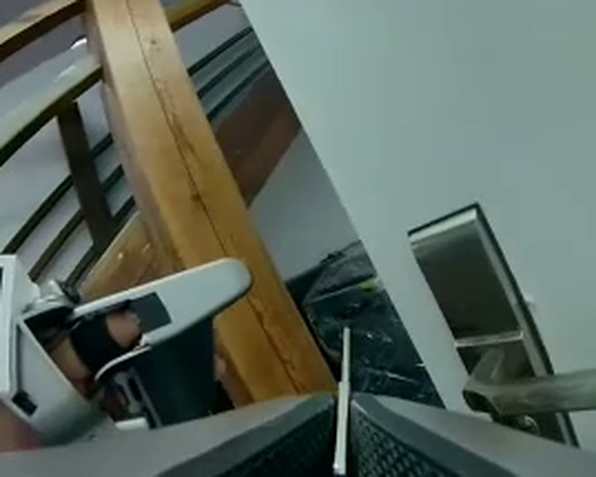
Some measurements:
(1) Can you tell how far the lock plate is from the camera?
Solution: 23.9cm
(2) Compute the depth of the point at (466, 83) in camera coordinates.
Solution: 19.6cm
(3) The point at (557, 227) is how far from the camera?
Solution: 17.9cm
